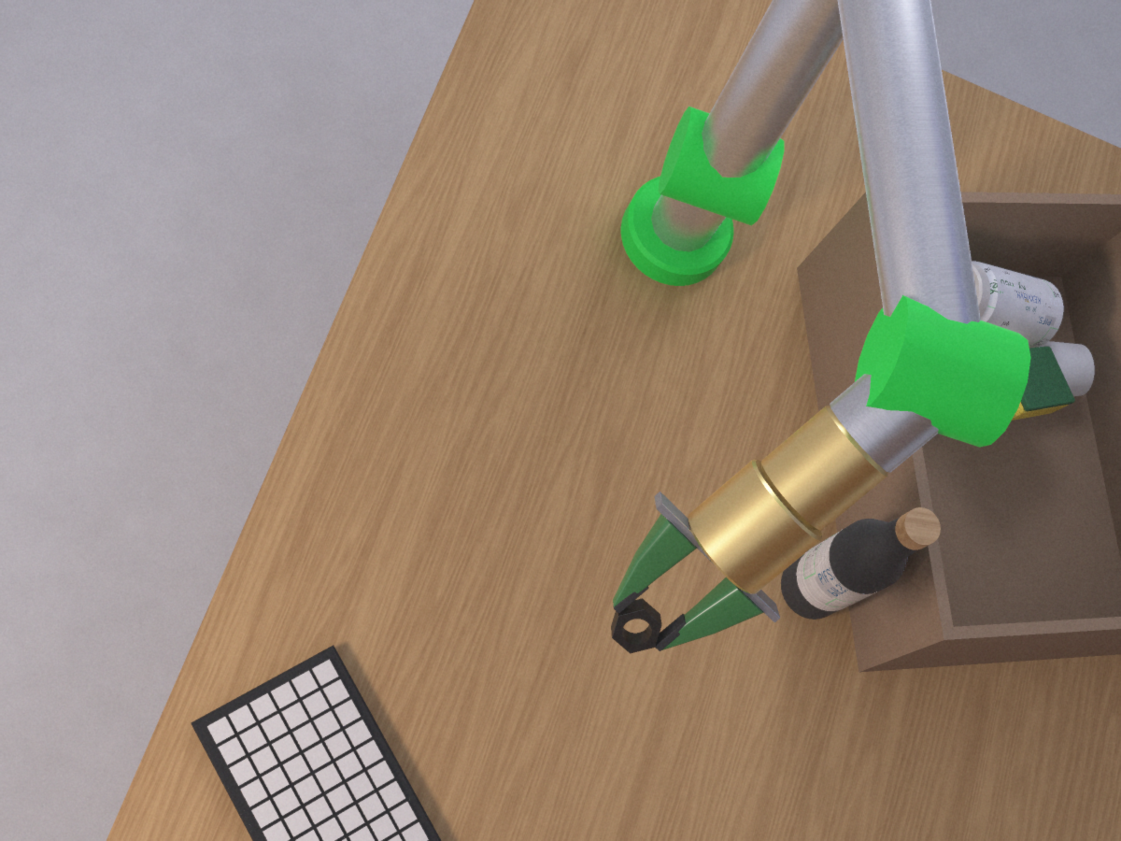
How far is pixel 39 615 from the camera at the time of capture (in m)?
1.806

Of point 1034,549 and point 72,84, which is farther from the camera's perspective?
point 72,84

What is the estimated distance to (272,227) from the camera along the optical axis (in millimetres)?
2030

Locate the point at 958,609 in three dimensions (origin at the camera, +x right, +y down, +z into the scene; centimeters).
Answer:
(37.3, 17.7, 138.9)

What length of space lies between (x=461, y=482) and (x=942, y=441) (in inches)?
18.73

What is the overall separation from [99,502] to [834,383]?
0.972 meters

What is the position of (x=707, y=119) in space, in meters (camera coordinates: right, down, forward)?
(0.126, -0.257, 1.267)

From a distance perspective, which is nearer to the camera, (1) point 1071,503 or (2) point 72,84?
(1) point 1071,503

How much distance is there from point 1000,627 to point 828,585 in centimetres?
14.5

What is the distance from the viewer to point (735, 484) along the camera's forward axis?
1.017 m

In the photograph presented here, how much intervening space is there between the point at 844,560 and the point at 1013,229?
0.394 meters

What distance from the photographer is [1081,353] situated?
143.5 cm

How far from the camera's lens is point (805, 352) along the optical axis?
1.442m

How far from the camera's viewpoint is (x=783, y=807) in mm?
1297

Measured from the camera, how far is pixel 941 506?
141.9 cm

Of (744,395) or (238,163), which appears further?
(238,163)

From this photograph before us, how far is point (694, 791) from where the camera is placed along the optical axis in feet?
4.212

